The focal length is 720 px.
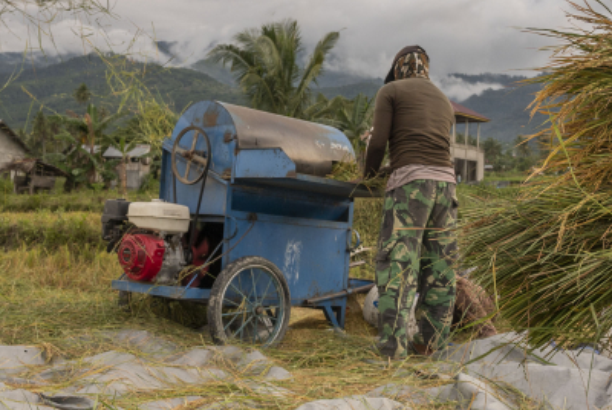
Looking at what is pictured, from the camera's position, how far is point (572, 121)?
6.83 ft

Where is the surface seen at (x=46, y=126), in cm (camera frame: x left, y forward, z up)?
(2158, 6683, 644)

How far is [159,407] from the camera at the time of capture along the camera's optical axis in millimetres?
3177

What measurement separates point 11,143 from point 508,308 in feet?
167

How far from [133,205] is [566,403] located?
3.21m

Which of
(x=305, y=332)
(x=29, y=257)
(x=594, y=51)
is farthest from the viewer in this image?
(x=29, y=257)

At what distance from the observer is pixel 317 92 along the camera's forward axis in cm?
3045

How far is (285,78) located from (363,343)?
2343 cm

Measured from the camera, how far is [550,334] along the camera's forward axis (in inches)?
74.5

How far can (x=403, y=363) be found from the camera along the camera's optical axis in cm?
420

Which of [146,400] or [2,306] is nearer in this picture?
[146,400]

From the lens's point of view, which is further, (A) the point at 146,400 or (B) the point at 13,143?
(B) the point at 13,143

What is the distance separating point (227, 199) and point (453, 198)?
155cm

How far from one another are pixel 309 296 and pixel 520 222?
3.85 metres

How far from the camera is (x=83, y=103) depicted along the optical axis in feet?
181

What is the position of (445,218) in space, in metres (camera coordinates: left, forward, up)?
(-0.96, 4.89, -0.09)

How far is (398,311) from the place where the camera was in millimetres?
4629

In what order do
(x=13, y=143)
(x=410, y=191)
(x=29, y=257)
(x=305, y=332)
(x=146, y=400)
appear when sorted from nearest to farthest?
(x=146, y=400), (x=410, y=191), (x=305, y=332), (x=29, y=257), (x=13, y=143)

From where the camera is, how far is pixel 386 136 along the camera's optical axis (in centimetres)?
485

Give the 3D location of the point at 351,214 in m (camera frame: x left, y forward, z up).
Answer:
(-0.39, 6.13, -0.09)

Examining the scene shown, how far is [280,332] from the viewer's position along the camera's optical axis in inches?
203

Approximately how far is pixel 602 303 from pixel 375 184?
3.60 metres

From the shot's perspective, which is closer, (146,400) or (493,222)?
(493,222)
